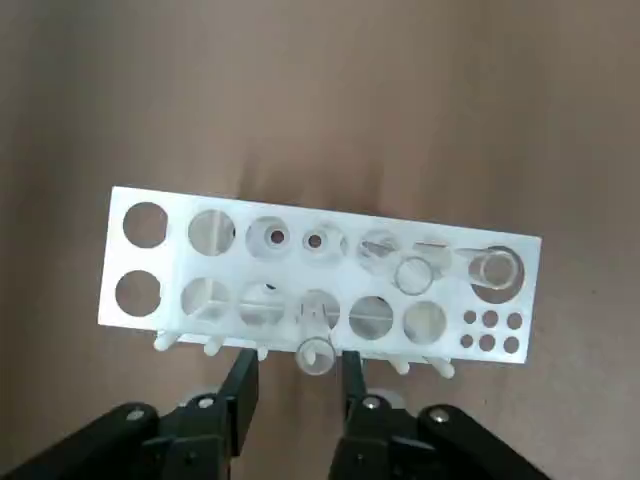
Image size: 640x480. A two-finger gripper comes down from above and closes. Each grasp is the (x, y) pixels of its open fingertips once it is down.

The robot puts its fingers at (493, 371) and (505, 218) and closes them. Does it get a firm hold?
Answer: No

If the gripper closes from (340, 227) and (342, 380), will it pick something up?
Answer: No

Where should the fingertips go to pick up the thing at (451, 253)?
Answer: [[315, 361], [333, 206]]

